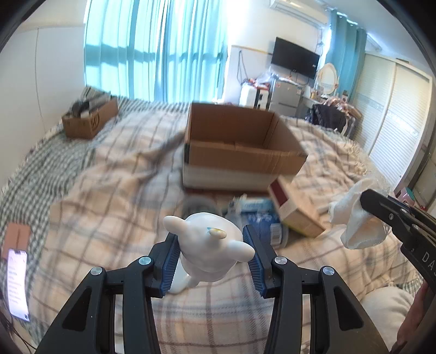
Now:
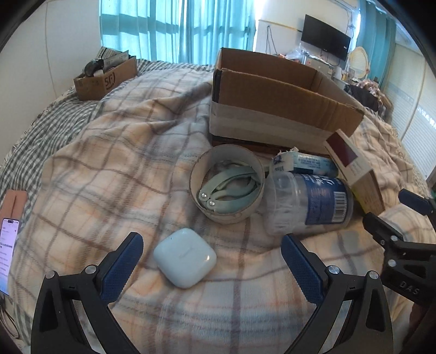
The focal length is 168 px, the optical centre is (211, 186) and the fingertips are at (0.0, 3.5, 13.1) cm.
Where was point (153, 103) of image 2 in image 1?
[137, 155]
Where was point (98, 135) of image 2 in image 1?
[98, 187]
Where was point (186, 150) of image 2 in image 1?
[167, 199]
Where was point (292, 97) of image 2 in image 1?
[243, 156]
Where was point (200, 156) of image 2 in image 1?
[177, 205]
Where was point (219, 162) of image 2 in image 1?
[191, 207]
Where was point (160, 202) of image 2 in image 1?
[152, 238]
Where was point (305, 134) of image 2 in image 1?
[256, 179]
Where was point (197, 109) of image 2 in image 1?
[172, 159]
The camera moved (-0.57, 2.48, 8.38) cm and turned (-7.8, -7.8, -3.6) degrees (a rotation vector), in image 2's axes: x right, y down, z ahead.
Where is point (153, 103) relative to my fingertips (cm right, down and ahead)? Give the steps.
Same point in image 1: (137, 155)
Lens distortion: too large to triangulate
Depth by eye ≈ 26.1 cm
Right of the camera ≈ -10.5 cm
Down from the camera ≈ -14.9 cm
From the fingertips = (right, down, depth) - fingertips = (-10.5, -14.9, 26.1) - (0.0, 3.5, 13.1) = (-10.5, -18.4, 13.0) cm
Would the fingertips close on that exact spot? no
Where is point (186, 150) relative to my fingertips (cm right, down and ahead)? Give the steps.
Same point in image 1: (167, 199)
Lens distortion: small
With the camera's turn undone = (167, 199) rotated by (7.8, 7.8, 3.6) degrees = (191, 174)
Shift in y = 174 - 150 = 24 px
Pixels from centre = 174 - 186 = -12 px
Depth = (focal length · move down - pixels from centre · move ahead) / shift = (168 · 2.48 - (-12) · 8.38) / 24 = (416.64 - (-100.56)) / 24 = 517.2 / 24 = 21.6 cm
Right of the camera = (x - centre x) · depth / focal length = (186 - 211) · 21.6 / 168 = -3.2 cm
Down from the camera = (y - centre y) · depth / focal length = (150 - 186) · 21.6 / 168 = -4.6 cm
From the fingertips = (right, down, depth) - fingertips = (-3.2, -4.6, 21.6) - (0.0, 3.5, 13.1) = (-3.2, -8.1, 8.5) cm
Would the fingertips close on that exact spot? no
